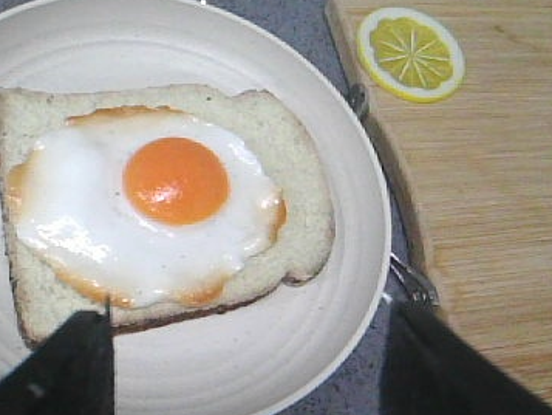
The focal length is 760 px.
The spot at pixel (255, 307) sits 0.311 meters from the camera.
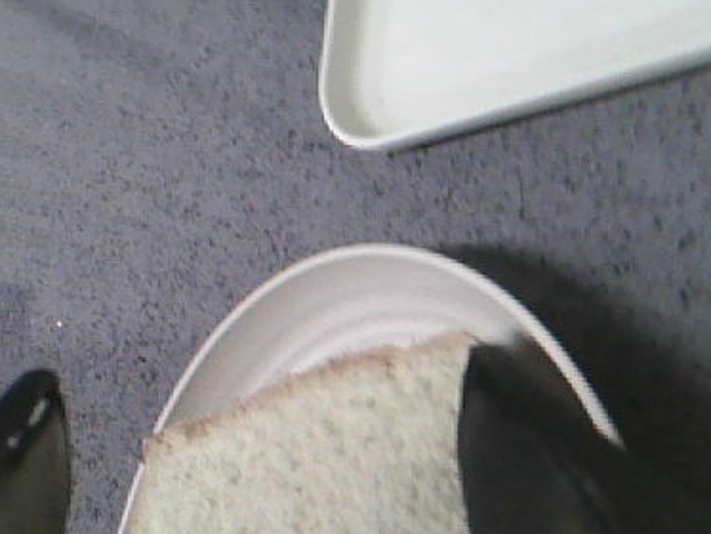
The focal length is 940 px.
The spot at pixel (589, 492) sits 0.085 meters from the camera.
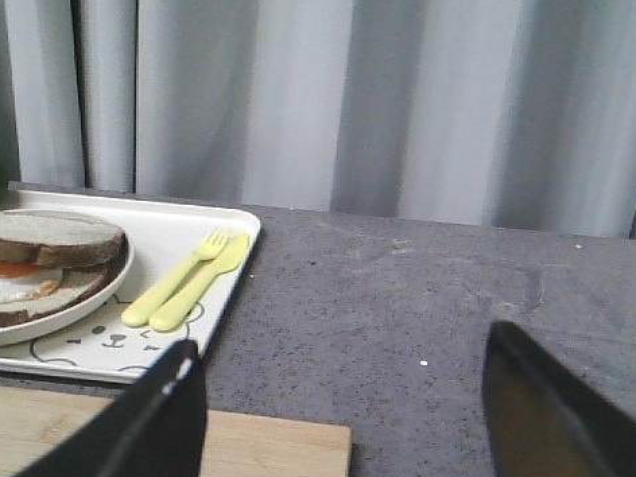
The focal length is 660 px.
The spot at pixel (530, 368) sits 0.095 meters from the camera.
